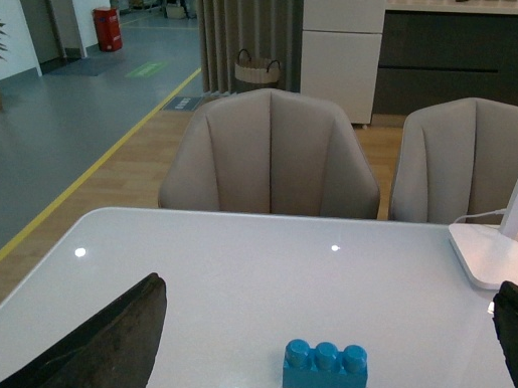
Operator: Self-check: in my camera frame, up or down to aim at the blue brick at pixel column 324, row 367? Use a full sentence.
Robot: The gripper, to aim squarely at the blue brick at pixel column 324, row 367, must move in the image down.
Operator: Along the approach vector, what's the offset from the TCP to the blue brick at pixel column 324, row 367? Use a full sentence.
Robot: The approach depth from the fingertips to the blue brick at pixel column 324, row 367 is about 21.7 centimetres.
